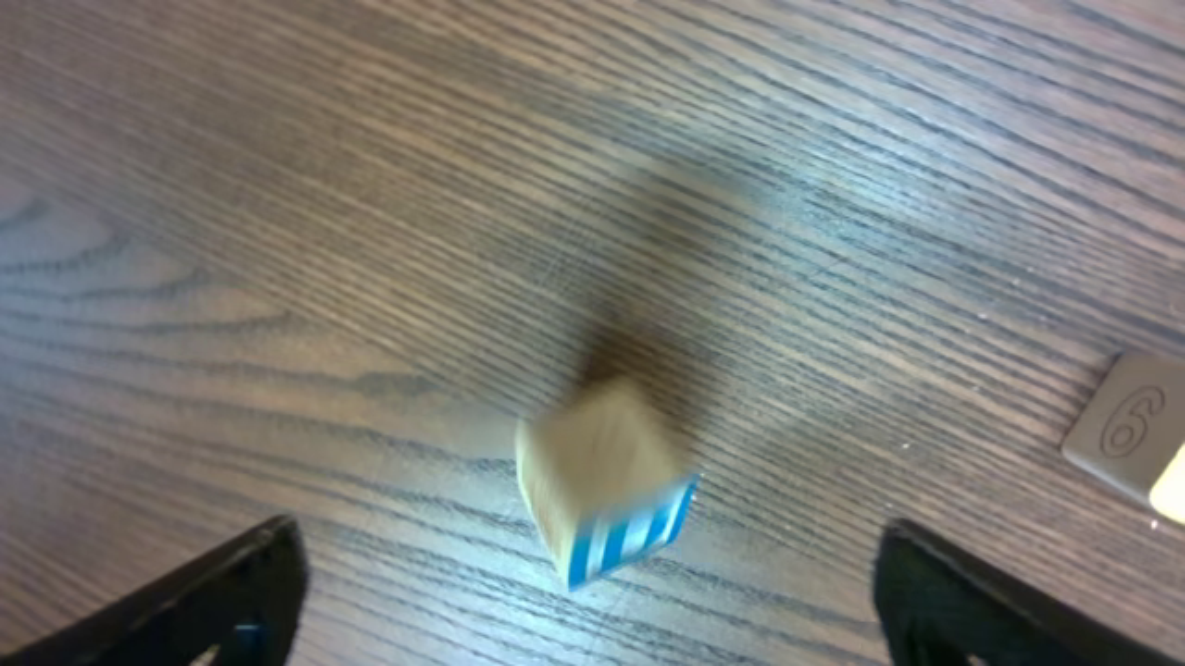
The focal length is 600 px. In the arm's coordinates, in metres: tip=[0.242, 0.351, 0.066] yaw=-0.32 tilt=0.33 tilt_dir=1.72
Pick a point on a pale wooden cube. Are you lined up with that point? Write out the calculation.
Pale wooden cube: pixel (606, 481)
Spot straight below the gripper: (613, 467)
Offset right in the picture ≈ -0.001 m
Offset up in the picture ≈ -0.003 m
Picture right, in the arm's axes = (cos(yaw), sin(yaw)) = (cos(-0.32), sin(-0.32)) = (0.949, -0.315)
Picture up, in the arm's axes = (-sin(yaw), cos(yaw)) = (0.315, 0.949)
Move = offset right × picture right + offset up × picture up = -0.001 × (0.949, -0.315) + (-0.003) × (0.315, 0.949) = (-0.002, -0.003) m
Target = tip + move = (0.242, 0.351) + (-0.002, -0.003) = (0.240, 0.348) m
Distance to move = √((-0.002)² + (-0.003)²) = 0.004 m
Lined up (within 0.02 m)? 0.004 < 0.02, so yes
